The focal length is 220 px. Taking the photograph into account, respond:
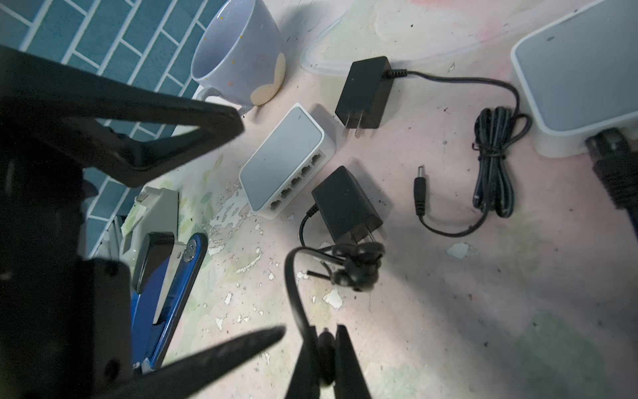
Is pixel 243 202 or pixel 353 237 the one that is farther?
pixel 243 202

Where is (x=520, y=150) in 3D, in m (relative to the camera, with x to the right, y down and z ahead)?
(0.122, -0.034, 0.140)

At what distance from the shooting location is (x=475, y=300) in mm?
131

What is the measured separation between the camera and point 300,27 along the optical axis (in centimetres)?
32.8

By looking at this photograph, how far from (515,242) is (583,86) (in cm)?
8.0

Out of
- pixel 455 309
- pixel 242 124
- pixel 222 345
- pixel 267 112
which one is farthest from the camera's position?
pixel 267 112

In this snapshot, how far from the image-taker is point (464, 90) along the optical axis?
170 mm

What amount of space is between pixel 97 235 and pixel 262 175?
56.3 cm

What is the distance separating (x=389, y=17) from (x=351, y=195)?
0.651 feet

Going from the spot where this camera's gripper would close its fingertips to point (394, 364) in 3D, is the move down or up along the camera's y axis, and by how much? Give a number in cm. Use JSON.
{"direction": "down", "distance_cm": 4.2}

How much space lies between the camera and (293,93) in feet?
0.951

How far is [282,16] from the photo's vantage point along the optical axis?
36.9cm

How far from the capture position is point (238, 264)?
0.251 m

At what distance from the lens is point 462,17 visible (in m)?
0.190

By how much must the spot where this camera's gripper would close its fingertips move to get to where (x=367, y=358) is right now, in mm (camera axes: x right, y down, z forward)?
(30, 44, 58)

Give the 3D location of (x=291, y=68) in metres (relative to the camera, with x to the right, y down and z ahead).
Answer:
(-0.044, -0.179, 0.307)

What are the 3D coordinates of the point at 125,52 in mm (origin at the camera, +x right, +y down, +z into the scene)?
(-391, -287, 441)

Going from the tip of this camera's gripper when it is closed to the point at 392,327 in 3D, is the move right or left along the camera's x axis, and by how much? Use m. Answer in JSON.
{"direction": "right", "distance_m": 0.047}

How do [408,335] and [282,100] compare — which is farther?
[282,100]

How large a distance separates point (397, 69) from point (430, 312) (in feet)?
0.600

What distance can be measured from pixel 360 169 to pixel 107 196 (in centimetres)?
61.4

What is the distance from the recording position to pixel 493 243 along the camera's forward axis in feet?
0.440

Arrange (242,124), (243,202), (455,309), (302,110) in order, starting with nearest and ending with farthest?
(242,124) < (455,309) < (302,110) < (243,202)

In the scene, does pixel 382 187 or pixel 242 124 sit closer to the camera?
pixel 242 124

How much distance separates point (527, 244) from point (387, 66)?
0.160m

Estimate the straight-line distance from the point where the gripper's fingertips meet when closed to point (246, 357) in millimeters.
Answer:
32

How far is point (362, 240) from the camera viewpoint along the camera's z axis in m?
0.177
